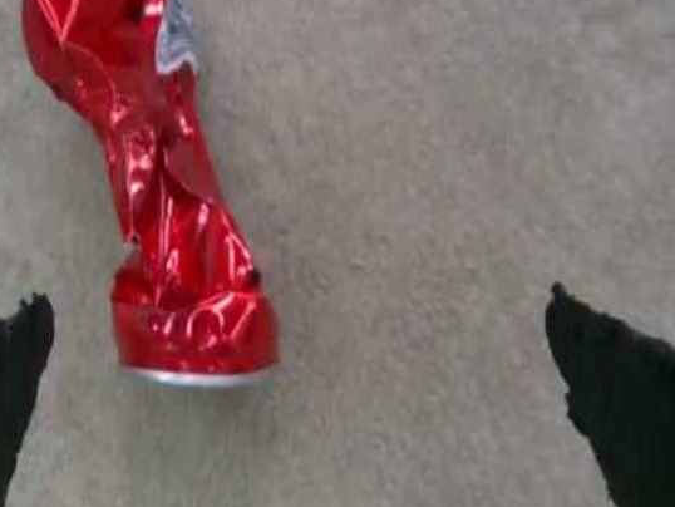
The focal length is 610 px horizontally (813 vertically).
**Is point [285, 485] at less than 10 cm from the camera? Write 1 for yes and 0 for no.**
0

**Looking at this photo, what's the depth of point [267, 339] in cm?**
17.4 cm.

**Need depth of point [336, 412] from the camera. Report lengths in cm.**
21.3 cm.

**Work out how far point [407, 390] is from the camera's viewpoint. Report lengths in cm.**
21.3 cm.

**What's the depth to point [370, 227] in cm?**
22.1 cm.

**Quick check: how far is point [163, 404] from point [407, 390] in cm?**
8.7 cm.

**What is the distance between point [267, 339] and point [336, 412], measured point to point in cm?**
4.9 cm.

